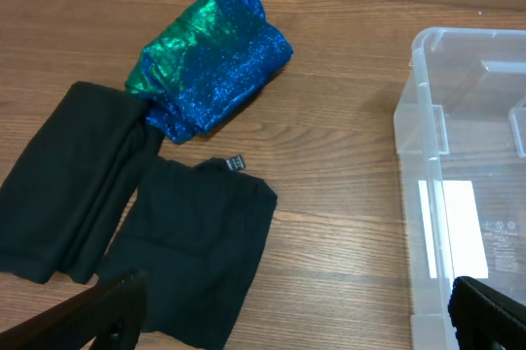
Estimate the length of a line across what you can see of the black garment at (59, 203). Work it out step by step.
Real span ≈ 23.1 cm
Edges: (21, 276), (120, 91)
Span in pixels = √((120 - 21)² + (276 - 91)²) = 210 px
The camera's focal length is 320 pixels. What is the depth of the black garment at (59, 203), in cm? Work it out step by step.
Distance from the camera = focal length · real span / span in pixels = 320 · 23.1 / 210 = 35.2 cm
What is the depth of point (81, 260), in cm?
35.8
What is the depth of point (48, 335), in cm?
6.0
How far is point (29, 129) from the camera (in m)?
0.434
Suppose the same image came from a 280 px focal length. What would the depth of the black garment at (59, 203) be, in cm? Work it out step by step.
Distance from the camera = focal length · real span / span in pixels = 280 · 23.1 / 210 = 30.8 cm
